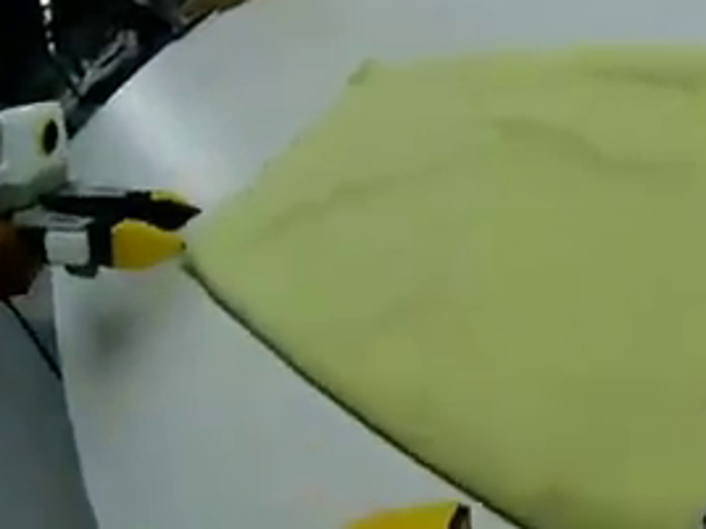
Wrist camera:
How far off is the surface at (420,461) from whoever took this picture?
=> Approximately 6.7 in.
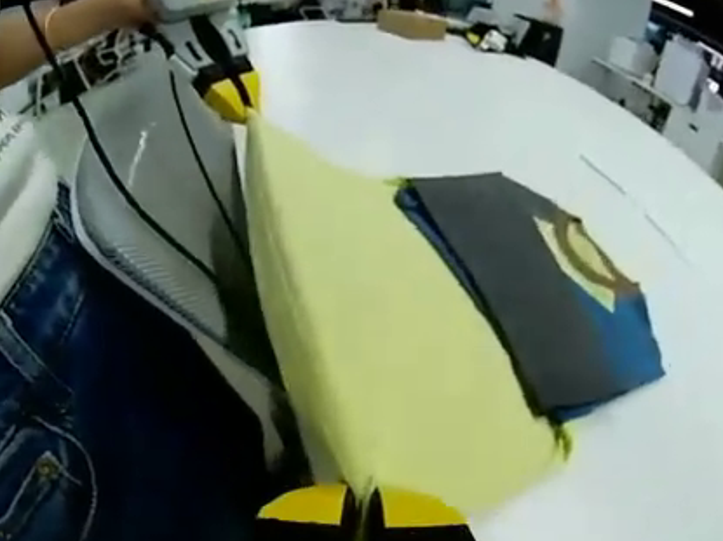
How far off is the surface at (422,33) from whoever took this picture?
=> Approximately 46.7 in.
